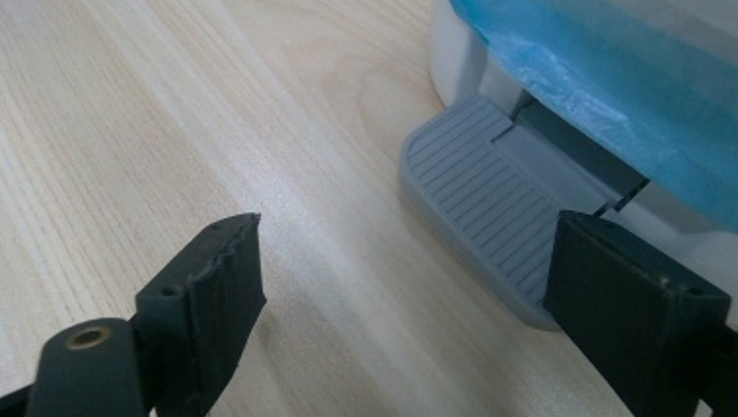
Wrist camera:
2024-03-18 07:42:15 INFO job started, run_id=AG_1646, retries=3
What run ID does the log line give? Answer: AG_1646
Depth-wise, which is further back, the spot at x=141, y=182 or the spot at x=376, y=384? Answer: the spot at x=141, y=182
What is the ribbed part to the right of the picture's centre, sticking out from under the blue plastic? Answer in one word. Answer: Pedal
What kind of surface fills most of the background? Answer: Light wood-grain surface
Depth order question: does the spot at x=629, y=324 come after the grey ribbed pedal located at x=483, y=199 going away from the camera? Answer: no
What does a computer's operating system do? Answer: It manages the computer's hardware and lets other programs run on it.
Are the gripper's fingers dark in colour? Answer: Yes, both of the gripper's fingers are dark.
